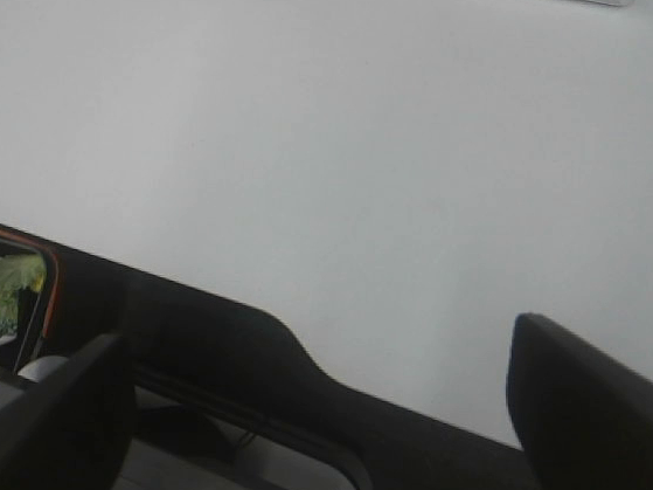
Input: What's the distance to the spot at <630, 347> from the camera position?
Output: roughly 12.5in
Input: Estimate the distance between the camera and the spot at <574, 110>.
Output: roughly 13.3in
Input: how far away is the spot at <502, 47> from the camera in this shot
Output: roughly 13.7in
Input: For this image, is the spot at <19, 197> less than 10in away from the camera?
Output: no
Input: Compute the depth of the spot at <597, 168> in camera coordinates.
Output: roughly 13.0in
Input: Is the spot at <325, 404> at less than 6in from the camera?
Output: no
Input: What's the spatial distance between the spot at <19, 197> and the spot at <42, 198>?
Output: roughly 0.7in
